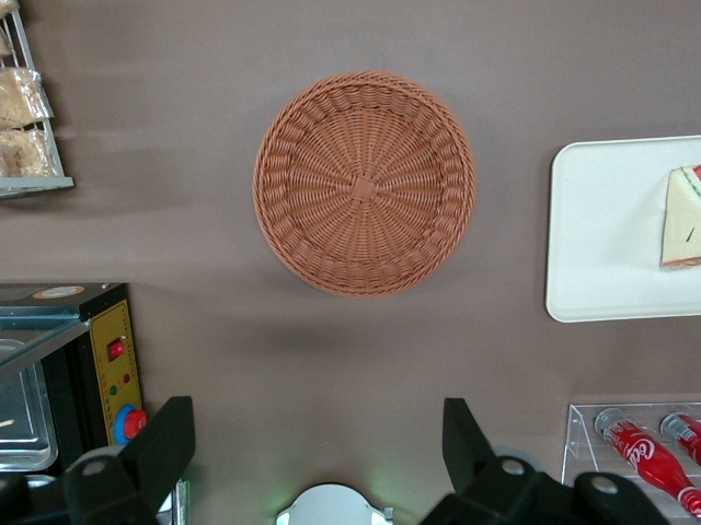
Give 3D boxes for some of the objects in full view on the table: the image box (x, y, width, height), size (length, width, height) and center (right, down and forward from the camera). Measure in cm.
1. round wicker basket: [253, 71, 223, 225]; [28.4, 28.2, 5.6]; [1.8, -10.0, 58.6] cm

